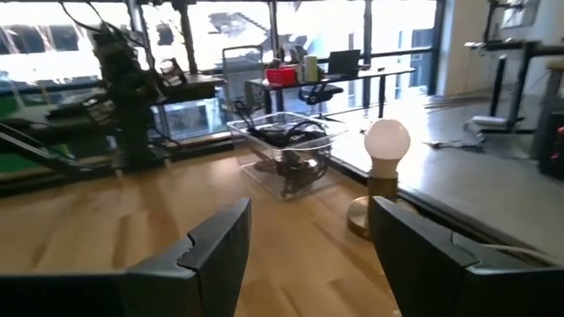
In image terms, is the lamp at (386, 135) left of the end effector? No
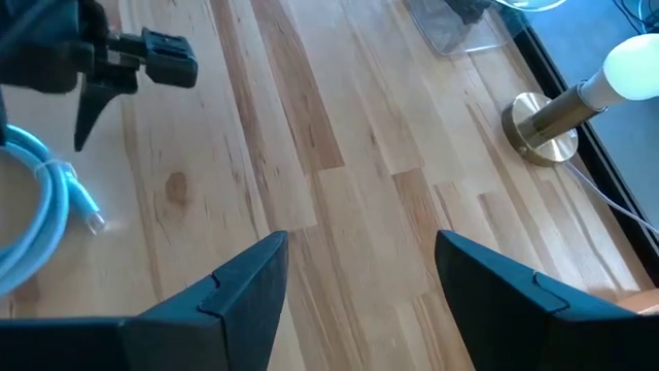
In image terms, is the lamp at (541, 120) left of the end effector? No
